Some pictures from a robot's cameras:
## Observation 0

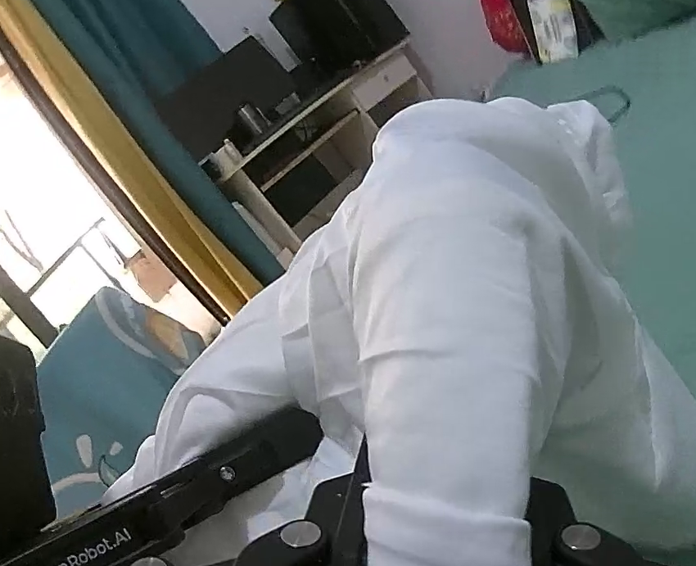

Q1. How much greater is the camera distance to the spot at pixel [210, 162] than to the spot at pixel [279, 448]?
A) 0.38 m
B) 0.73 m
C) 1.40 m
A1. C) 1.40 m

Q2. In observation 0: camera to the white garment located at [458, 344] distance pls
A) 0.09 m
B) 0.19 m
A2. A) 0.09 m

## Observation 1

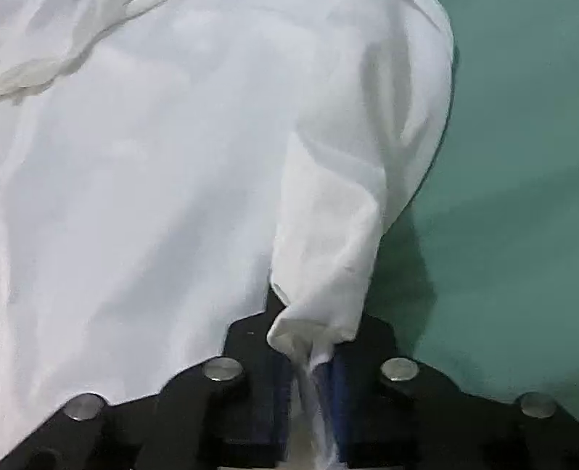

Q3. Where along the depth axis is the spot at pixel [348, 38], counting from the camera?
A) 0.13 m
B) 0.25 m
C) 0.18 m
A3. A) 0.13 m

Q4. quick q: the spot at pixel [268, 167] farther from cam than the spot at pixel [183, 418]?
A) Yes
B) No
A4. A) Yes

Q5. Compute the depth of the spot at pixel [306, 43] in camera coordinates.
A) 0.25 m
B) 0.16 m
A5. B) 0.16 m

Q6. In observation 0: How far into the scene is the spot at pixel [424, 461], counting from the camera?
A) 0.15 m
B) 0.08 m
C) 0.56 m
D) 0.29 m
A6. B) 0.08 m

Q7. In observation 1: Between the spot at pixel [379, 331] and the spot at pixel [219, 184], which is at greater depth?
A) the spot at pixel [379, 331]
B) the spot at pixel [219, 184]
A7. B) the spot at pixel [219, 184]

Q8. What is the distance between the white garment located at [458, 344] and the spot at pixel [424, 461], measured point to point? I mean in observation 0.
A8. 0.02 m

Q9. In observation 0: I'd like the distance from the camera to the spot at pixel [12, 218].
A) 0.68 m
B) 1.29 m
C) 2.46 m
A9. C) 2.46 m

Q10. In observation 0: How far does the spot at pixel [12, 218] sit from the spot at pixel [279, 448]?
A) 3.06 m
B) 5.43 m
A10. A) 3.06 m

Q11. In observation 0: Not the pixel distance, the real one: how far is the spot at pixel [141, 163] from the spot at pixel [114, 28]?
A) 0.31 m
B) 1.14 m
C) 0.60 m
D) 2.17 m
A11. C) 0.60 m

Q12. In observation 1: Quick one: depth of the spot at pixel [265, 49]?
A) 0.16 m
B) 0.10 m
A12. A) 0.16 m

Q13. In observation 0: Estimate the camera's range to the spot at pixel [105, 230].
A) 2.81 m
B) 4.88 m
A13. A) 2.81 m

